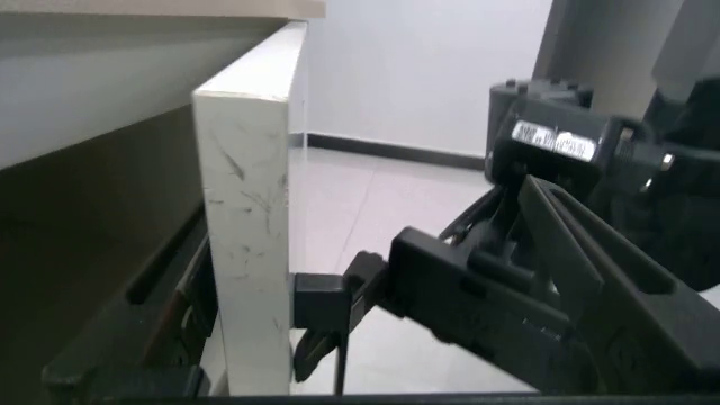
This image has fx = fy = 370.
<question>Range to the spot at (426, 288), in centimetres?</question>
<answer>It's about 16.6 cm away.</answer>
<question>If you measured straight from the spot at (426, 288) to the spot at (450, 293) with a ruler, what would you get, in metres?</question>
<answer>About 0.011 m apart.</answer>
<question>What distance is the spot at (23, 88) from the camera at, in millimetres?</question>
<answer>The spot at (23, 88) sits about 167 mm away.</answer>
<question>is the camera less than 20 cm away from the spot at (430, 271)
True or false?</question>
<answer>true</answer>
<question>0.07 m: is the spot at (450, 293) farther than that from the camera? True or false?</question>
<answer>true</answer>
